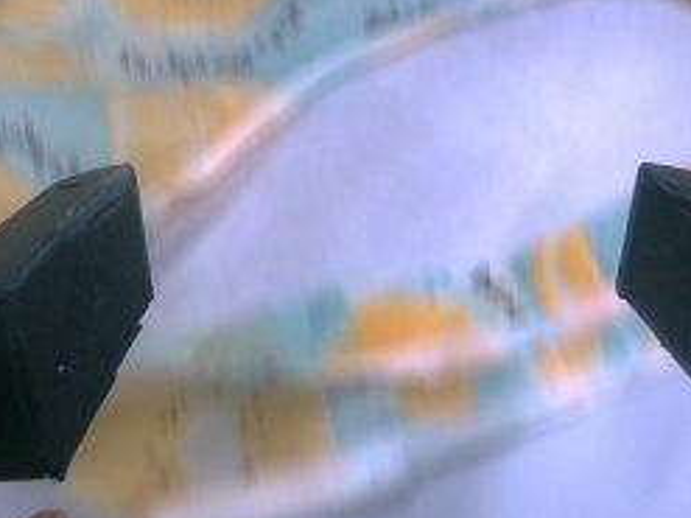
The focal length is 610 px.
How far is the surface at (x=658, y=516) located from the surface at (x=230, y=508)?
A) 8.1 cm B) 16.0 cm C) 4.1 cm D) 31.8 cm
A
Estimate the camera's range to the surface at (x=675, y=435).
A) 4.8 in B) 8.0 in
A
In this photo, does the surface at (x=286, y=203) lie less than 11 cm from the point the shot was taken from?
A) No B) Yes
A
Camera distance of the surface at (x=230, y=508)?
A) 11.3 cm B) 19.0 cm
A
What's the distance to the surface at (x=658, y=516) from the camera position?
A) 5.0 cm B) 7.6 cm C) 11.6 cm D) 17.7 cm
C
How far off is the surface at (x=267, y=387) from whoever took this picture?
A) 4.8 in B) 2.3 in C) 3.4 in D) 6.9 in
A
